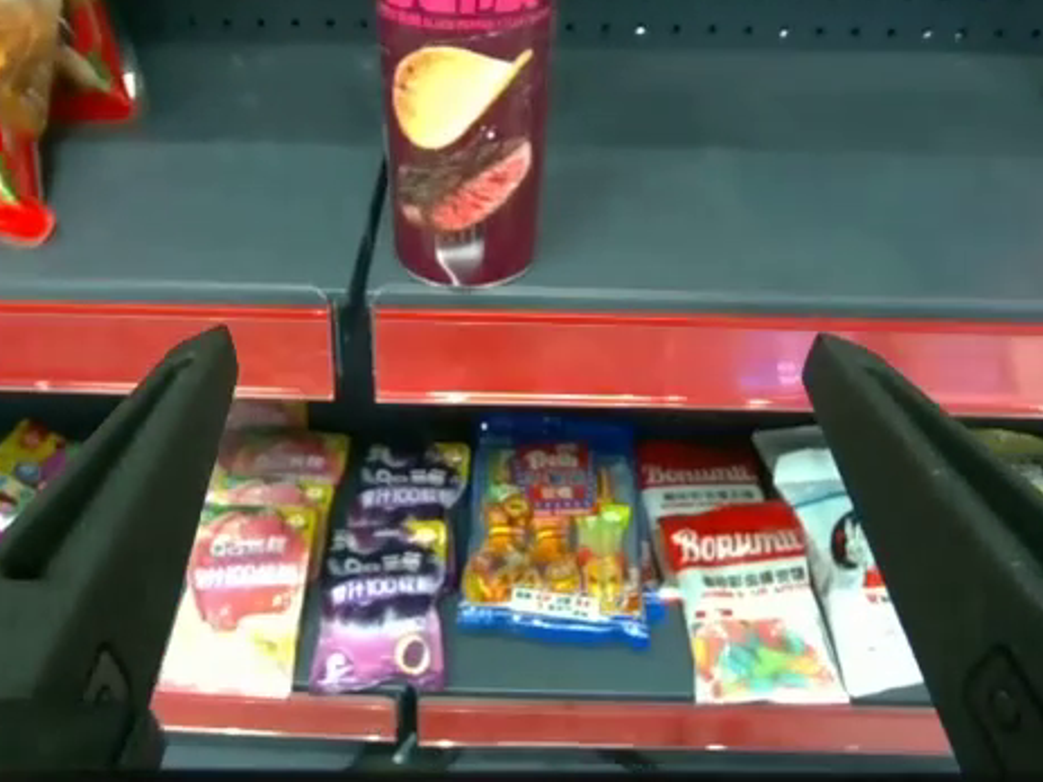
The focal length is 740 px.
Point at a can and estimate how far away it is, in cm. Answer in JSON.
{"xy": [462, 19], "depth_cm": 24.1}
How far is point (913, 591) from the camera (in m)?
0.097
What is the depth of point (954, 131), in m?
0.425
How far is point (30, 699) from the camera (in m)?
0.064
